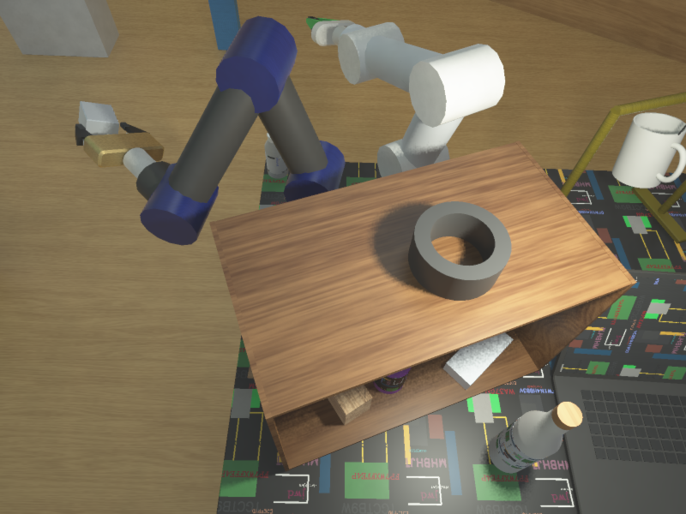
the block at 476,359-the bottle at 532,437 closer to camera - the bottle
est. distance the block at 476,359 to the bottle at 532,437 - 20.1 cm
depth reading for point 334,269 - 57.8 cm
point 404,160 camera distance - 88.9 cm
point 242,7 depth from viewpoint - 258.0 cm
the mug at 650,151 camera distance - 82.6 cm
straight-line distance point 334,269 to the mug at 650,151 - 63.7 cm
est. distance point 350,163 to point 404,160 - 24.3 cm
